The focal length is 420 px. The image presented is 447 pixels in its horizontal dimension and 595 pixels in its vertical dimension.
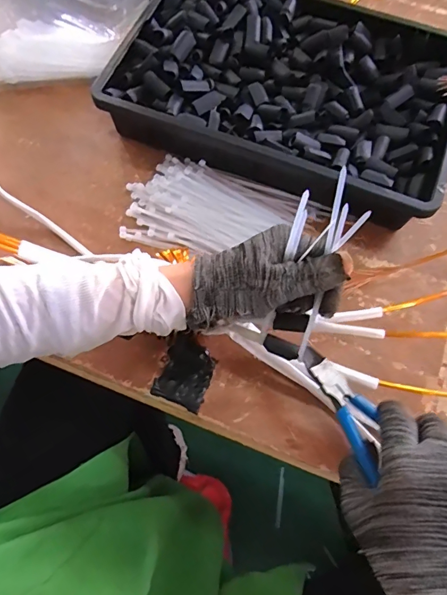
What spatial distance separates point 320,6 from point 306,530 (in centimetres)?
102.0

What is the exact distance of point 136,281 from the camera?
29.9 centimetres

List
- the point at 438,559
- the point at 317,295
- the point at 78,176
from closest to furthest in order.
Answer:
the point at 438,559
the point at 317,295
the point at 78,176

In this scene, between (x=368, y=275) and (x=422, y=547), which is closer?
(x=422, y=547)

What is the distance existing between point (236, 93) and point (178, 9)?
0.128 meters

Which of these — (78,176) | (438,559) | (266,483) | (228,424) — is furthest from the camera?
(266,483)

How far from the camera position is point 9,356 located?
0.980 feet

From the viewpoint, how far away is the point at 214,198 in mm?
453

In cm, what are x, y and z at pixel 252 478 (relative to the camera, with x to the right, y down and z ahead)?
(7.1, 44.7, 101.4)

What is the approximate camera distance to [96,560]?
16.35 inches

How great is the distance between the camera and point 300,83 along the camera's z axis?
1.525ft

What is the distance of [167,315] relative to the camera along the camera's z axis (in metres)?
0.310

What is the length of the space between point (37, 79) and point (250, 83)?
26.5 centimetres

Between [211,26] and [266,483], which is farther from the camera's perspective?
[266,483]

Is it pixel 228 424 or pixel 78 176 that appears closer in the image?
pixel 228 424

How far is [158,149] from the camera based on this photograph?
475 mm

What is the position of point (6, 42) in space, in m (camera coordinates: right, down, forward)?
(-0.262, -0.308, 0.504)

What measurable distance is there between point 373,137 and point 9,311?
0.395m

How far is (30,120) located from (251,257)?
369 millimetres

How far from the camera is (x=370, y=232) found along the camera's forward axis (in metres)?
0.457

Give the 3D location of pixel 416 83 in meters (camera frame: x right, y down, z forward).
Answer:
(0.220, -0.244, 0.486)

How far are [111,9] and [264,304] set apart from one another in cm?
45.0

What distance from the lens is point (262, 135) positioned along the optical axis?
44.2 centimetres
